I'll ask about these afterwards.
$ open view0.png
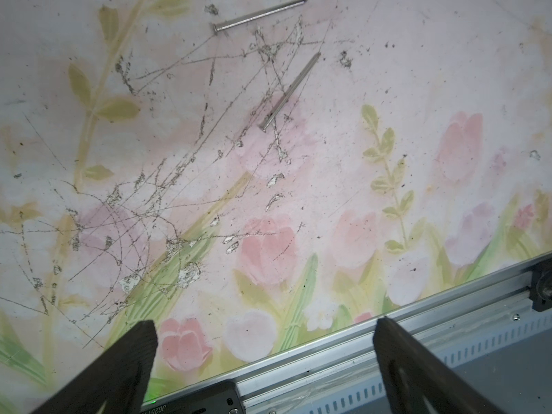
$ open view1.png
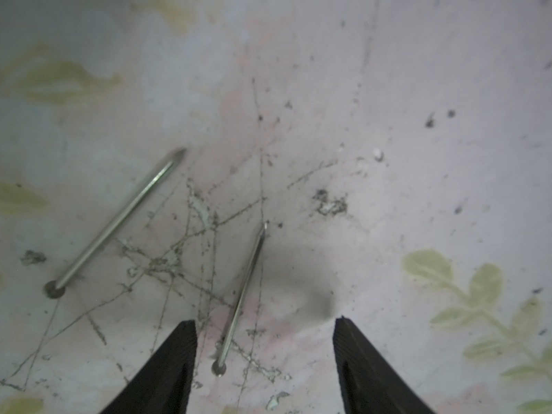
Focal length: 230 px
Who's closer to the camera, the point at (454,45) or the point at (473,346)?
the point at (454,45)
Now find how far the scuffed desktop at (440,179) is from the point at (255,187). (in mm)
I get 64 mm.
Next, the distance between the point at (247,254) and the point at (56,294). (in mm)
Close to 74 mm.
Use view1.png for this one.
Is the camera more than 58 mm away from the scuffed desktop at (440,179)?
yes
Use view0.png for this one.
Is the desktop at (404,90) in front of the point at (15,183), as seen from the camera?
no
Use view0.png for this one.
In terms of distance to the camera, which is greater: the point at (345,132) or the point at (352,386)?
The point at (352,386), it's more distant.
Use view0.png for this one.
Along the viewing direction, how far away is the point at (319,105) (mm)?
Estimated at 203 mm.
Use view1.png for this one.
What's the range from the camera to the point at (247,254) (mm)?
About 89 mm.
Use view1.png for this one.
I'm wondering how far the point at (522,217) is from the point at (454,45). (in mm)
About 68 mm, straight-line.
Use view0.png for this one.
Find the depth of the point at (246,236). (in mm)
Approximately 223 mm.
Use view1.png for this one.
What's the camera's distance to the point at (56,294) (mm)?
Roughly 85 mm.
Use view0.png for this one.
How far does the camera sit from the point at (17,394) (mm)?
Depth: 217 mm.
